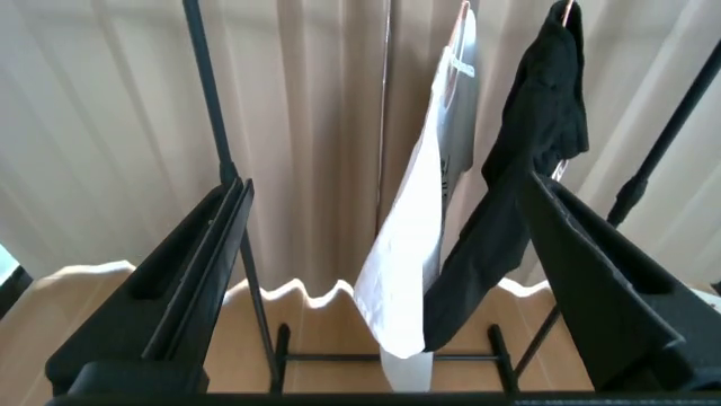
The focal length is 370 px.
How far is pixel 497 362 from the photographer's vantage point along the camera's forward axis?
1188 mm
